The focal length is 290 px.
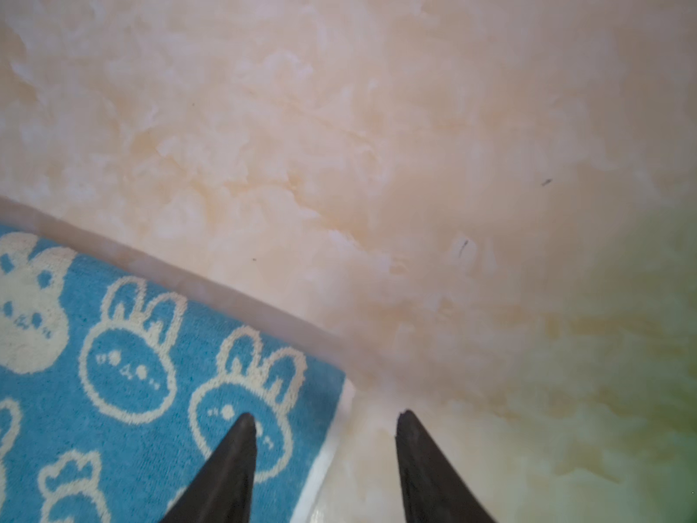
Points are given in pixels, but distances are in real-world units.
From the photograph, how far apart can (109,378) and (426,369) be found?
0.148 meters

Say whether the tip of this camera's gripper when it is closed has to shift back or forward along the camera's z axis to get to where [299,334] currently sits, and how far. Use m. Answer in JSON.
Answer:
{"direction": "forward", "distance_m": 0.045}

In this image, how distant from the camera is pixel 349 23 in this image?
0.149m

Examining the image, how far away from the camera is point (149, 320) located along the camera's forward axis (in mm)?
129

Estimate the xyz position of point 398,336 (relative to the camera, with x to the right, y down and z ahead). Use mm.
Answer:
(23, 33, 140)

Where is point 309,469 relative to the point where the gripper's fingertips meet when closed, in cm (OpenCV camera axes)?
(-0.8, 3.6, 3.5)

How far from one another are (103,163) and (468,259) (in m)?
0.190

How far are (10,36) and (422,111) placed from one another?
0.745 feet

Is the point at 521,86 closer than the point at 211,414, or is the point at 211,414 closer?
the point at 211,414

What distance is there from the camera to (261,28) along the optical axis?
5.84 inches

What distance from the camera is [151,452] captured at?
0.127 metres

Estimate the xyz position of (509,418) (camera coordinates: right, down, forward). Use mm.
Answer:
(72, 66, 138)

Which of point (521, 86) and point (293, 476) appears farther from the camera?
point (521, 86)

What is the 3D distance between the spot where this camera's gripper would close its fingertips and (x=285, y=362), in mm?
41

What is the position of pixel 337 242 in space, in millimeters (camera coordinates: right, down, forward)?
(-6, -9, 142)

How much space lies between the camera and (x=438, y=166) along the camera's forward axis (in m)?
0.145

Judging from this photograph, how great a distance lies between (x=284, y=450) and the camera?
0.127 metres

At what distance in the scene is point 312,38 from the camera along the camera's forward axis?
0.487ft

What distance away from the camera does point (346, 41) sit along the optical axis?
0.148 m

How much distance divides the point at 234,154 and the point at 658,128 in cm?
20.0

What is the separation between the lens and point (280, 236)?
142mm

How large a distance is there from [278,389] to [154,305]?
0.069 m

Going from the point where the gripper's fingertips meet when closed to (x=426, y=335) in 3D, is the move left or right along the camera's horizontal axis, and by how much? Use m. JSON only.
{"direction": "right", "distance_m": 0.045}

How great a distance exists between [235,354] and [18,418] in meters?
0.111
